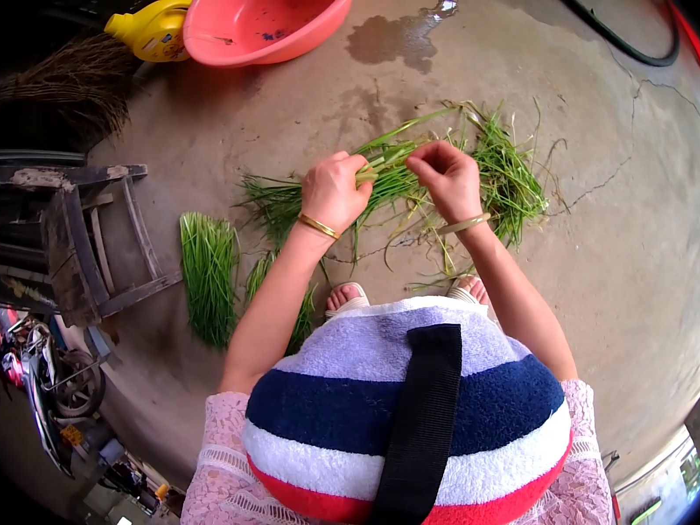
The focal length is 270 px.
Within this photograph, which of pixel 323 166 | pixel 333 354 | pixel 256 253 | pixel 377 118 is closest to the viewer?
pixel 333 354

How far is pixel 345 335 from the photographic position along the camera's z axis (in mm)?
168

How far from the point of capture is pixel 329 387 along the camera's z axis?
0.15 meters

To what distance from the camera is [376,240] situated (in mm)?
489

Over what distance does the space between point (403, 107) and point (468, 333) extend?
0.41 meters

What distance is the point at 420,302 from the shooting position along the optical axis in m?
0.15

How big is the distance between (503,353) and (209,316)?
2.131 feet

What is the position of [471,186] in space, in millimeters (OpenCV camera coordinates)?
(131, -83, 263)

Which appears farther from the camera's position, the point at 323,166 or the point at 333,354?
the point at 323,166

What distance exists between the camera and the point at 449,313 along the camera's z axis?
14.6cm

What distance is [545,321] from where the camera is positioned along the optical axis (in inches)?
8.92

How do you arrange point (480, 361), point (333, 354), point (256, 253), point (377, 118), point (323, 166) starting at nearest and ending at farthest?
1. point (480, 361)
2. point (333, 354)
3. point (323, 166)
4. point (377, 118)
5. point (256, 253)

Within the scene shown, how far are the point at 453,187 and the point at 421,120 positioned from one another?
8.55 inches

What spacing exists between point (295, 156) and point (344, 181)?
0.23m

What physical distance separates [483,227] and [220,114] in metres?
0.55

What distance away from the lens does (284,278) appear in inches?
11.47

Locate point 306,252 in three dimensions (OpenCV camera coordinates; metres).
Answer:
(-0.047, -0.011, 0.289)

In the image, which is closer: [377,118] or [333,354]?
[333,354]

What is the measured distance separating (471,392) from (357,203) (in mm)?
238

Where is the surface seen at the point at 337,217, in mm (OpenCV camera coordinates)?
(-14, -49, 292)

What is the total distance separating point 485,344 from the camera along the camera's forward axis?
137mm

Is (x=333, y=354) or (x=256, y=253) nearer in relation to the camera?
(x=333, y=354)

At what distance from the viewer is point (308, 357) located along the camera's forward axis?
6.57 inches
